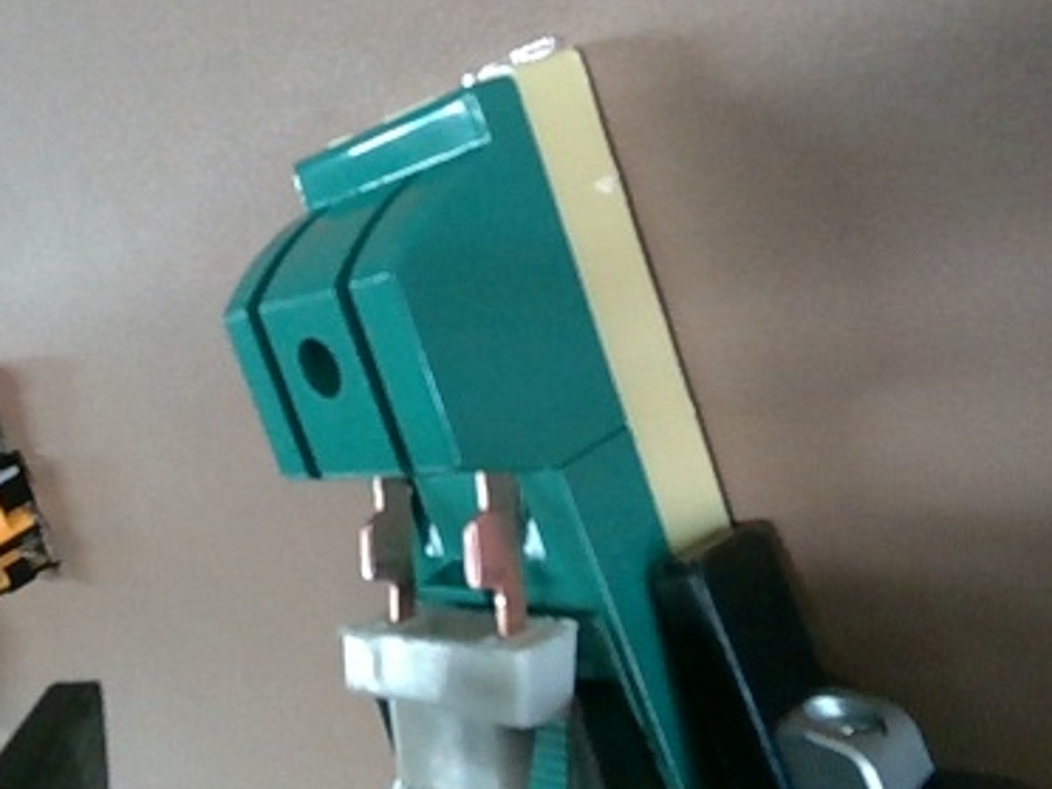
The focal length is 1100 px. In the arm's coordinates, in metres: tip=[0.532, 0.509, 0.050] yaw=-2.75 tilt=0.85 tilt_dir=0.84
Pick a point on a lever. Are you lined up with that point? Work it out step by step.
Lever: at (453, 699)
Where the gripper would land, going straight down: (563, 577)
Error right in the image ≈ 0.018 m, after correcting for the viewing angle (in raw pixels, the point is left of the landing spot)
Error up in the image ≈ 0.018 m, after correcting for the viewing angle (in raw pixels, the point is below the landing spot)
Image right, in the arm's axes = (cos(yaw), sin(yaw)) = (cos(-2.75), sin(-2.75)) = (-0.924, -0.382)
Image up, in the arm's axes = (-sin(yaw), cos(yaw)) = (0.382, -0.924)
Move = error right · image right + error up · image up = 0.018 · (-0.924, -0.382) + 0.018 · (0.382, -0.924) = (-0.010, -0.024) m
Goal = tip + move = (0.532, 0.509) + (-0.010, -0.024) = (0.522, 0.485) m
Length of the move = √((-0.010)² + (-0.024)²) = 0.026 m
Lined up (within 0.02 m)? 0.026 ≥ 0.02, so no
